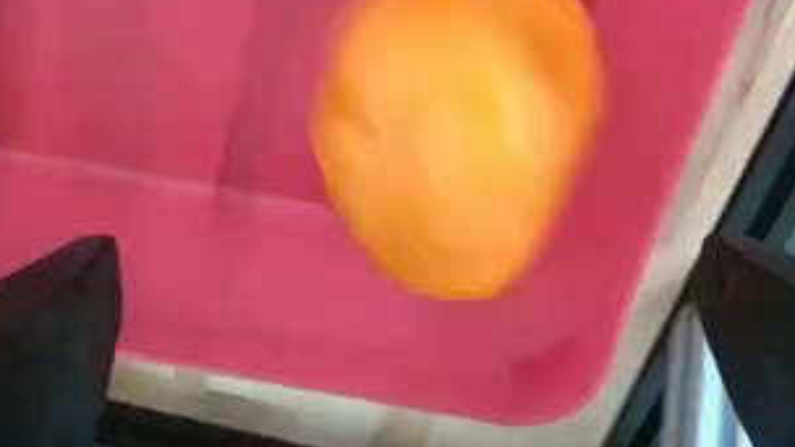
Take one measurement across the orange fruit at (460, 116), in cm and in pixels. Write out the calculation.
True span ~ 5.5 cm
Endpoints: (332, 62), (578, 167)
Span in pixels = sqrt((578 - 332)**2 + (167 - 62)**2) = 267 px
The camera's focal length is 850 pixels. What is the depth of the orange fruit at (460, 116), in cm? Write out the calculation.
Distance from the camera = focal length * true span / span in pixels = 850 * 5.5 / 267 = 17.5 cm
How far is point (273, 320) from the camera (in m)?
0.212
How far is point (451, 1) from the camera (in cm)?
16.3
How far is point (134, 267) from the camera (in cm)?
21.9
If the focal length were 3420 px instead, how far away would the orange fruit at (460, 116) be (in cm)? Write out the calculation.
Distance from the camera = focal length * true span / span in pixels = 3420 * 5.5 / 267 = 70.4 cm
